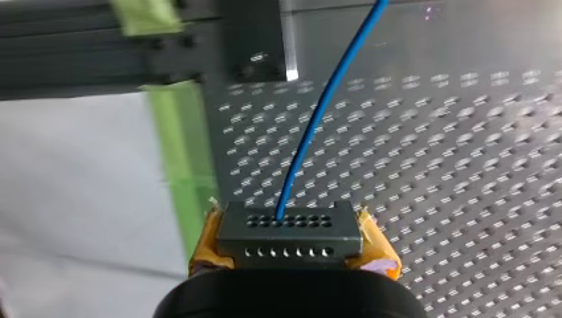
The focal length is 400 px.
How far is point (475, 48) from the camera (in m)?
0.278
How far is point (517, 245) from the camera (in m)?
0.324
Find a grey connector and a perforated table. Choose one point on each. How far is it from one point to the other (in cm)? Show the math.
Grey connector: at (288, 229), depth ≈ 12.4 cm
Perforated table: at (464, 164), depth ≈ 31.1 cm
Offset in the image plane ≈ 14.1 cm
Depth offset = 31.1 − 12.4 = 18.7 cm
Straight-line distance = √(offset in the image plane² + depth offset²) = √(14.1² + 18.7²) = 23.4 cm
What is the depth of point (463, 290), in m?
0.353
